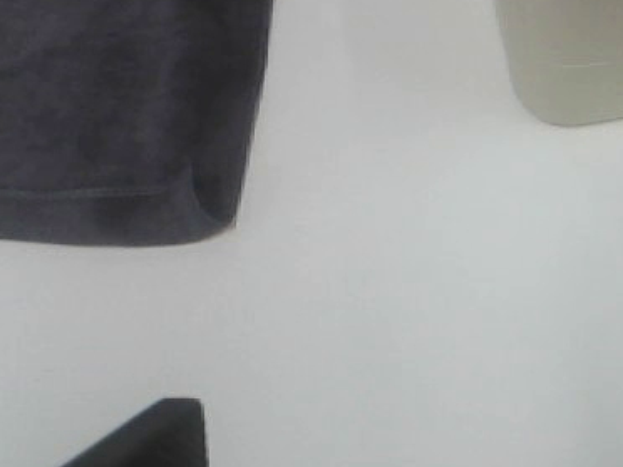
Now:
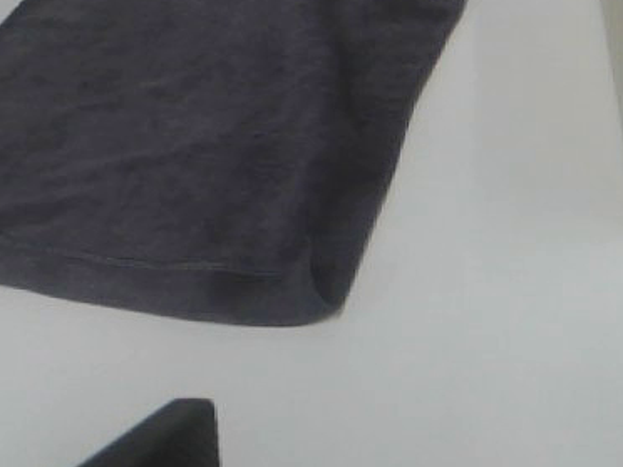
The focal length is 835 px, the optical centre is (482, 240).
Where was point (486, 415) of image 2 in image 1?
[384, 314]
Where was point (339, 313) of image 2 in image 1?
[232, 225]
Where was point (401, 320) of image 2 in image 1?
[293, 228]
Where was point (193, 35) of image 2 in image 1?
out of view
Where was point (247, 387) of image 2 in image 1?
[153, 311]
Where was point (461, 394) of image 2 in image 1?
[359, 295]
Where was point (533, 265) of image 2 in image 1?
[414, 158]
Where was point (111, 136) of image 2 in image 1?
out of view
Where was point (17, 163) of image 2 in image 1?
out of view
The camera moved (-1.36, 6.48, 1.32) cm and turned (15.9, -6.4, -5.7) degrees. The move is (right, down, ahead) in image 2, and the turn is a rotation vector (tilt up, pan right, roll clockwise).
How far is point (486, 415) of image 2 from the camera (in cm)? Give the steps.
Match in image 1: (384, 314)
Lens distortion: small
Corrected for the turn = (384, 314) rotated by (-15.9, 6.4, 5.7) degrees = (456, 552)
Parallax in y = 552 - 415 = 137 px
Pixels from centre = 552 - 240 = 312 px
Depth = (focal length * move down - pixels from centre * move ahead) / parallax = (835 * 6.48 - 312 * 1.32) / 137 = (5410.8 - 411.84) / 137 = 4998.96 / 137 = 36.5 cm
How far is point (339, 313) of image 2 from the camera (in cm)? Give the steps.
Match in image 1: (232, 225)
Lens distortion: small
Corrected for the turn = (232, 225) rotated by (-15.9, 6.4, 5.7) degrees = (316, 438)
Parallax in y = 438 - 313 = 125 px
Pixels from centre = 438 - 240 = 198 px
Depth = (focal length * move down - pixels from centre * move ahead) / parallax = (835 * 6.48 - 198 * 1.32) / 125 = (5410.8 - 261.36) / 125 = 5149.44 / 125 = 41.2 cm
